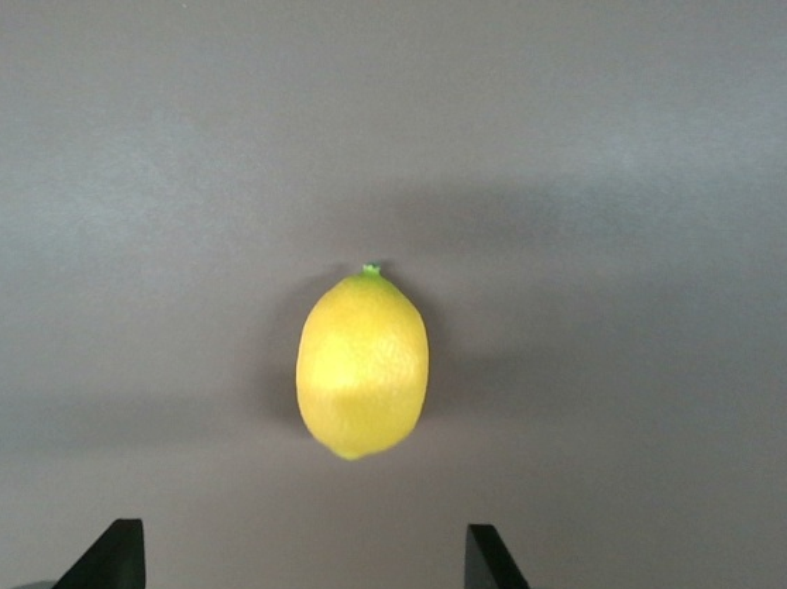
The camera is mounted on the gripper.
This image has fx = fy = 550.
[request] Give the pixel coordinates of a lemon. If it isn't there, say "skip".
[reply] (x=363, y=364)
